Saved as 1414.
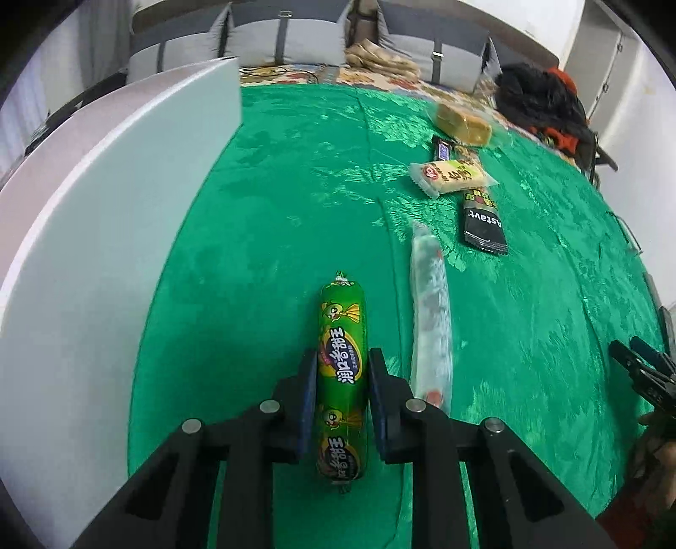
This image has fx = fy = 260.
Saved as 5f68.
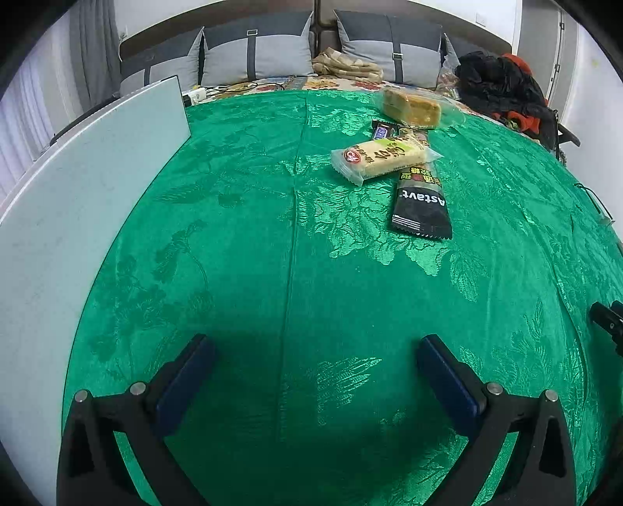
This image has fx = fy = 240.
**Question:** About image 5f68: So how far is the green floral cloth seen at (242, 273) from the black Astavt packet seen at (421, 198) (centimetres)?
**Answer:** 13.7 centimetres

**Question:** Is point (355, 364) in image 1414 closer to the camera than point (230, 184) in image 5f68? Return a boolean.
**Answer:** True

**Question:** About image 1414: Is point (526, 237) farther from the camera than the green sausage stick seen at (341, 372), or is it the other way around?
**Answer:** Point (526, 237)

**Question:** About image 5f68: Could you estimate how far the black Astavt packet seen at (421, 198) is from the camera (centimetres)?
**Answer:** 16.2 centimetres

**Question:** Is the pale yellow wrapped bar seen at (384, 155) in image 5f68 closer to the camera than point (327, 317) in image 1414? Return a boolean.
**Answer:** False

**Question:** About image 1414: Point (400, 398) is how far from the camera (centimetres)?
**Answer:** 8.2 centimetres

